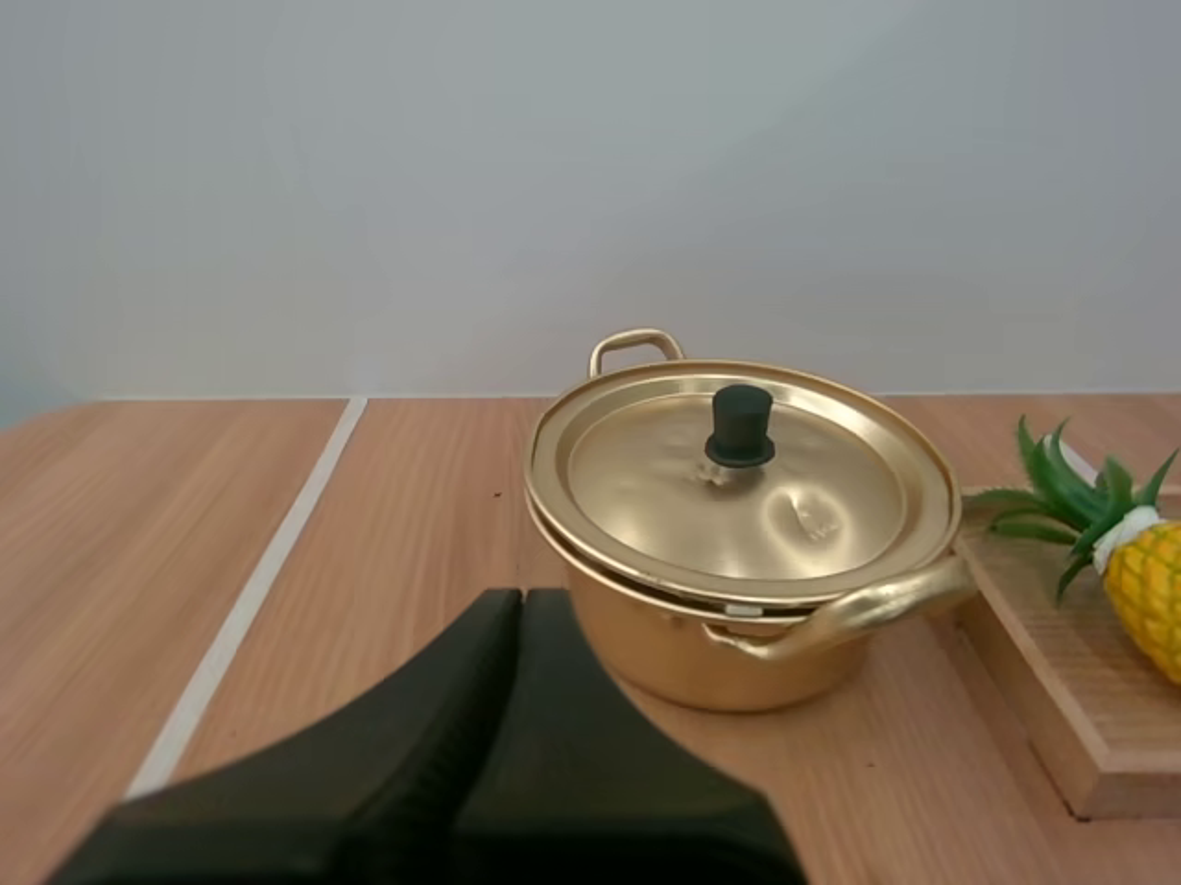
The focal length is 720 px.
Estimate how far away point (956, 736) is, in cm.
26.2
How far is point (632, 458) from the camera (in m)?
0.290
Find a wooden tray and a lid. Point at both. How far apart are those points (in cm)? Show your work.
Wooden tray: pixel (1093, 705), depth ~ 26.3 cm
Lid: pixel (720, 480), depth ~ 27.1 cm
Gap across the image ~ 16.1 cm
Depth gap = 27.1 - 26.3 = 0.8 cm
Distance = sqrt(gap across the image**2 + depth gap**2) = sqrt(16.1**2 + 0.8**2) = 16.1 cm
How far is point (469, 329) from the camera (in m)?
0.470
